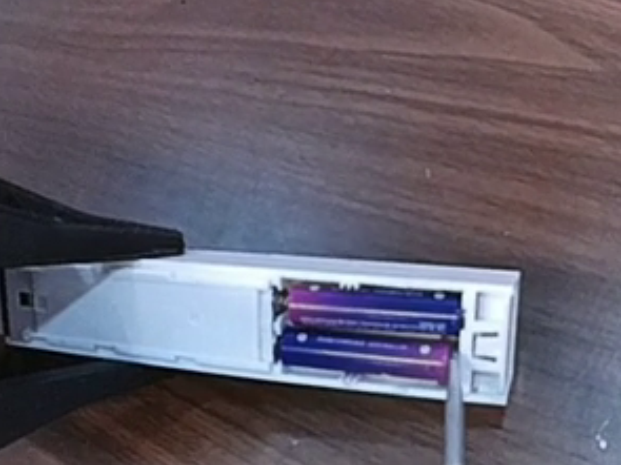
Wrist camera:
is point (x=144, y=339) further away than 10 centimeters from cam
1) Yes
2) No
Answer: 1
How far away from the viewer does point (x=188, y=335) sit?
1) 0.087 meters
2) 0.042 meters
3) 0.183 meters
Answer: 3
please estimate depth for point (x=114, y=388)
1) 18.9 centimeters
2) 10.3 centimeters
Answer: 1
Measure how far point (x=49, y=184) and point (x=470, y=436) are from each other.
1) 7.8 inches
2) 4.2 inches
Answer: 1
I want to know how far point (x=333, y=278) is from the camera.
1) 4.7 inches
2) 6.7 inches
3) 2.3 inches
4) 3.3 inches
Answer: 2
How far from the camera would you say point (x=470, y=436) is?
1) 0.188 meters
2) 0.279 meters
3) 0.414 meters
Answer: 1
